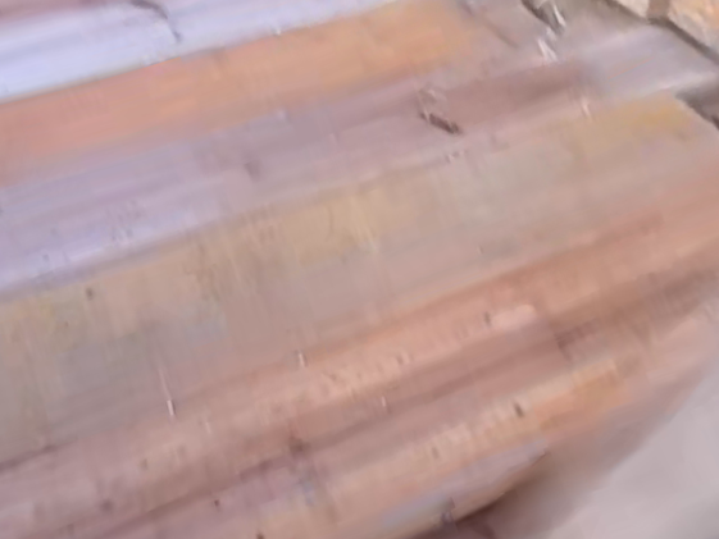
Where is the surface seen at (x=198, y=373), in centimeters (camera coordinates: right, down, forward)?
(-7.1, 4.5, 35.2)

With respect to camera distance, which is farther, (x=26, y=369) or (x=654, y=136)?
(x=654, y=136)

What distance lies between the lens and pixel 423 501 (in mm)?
331

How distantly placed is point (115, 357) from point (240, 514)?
93 mm

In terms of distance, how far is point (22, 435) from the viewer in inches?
12.71

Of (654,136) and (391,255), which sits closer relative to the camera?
(391,255)

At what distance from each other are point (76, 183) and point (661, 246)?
304 mm

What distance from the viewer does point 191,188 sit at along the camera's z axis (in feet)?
1.410

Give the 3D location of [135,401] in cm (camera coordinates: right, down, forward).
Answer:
(-9.5, 5.6, 34.0)

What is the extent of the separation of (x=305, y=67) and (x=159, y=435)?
0.882ft

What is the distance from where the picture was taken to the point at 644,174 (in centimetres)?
46.0

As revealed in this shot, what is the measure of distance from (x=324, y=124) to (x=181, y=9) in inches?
6.36

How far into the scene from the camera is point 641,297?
1.319 ft

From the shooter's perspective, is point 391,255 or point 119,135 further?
point 119,135

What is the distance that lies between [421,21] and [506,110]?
0.114 metres

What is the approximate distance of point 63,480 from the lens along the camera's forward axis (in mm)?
313

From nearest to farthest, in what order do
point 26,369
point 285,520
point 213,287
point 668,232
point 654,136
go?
1. point 285,520
2. point 26,369
3. point 213,287
4. point 668,232
5. point 654,136

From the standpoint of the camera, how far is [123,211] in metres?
0.414

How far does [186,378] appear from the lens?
350 mm

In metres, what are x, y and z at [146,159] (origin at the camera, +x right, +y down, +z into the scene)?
(-0.117, -0.061, 0.440)

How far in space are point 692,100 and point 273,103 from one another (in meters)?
0.264

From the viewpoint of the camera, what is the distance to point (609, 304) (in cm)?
39.9

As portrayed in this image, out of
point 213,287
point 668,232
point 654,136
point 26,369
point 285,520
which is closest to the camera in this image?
point 285,520
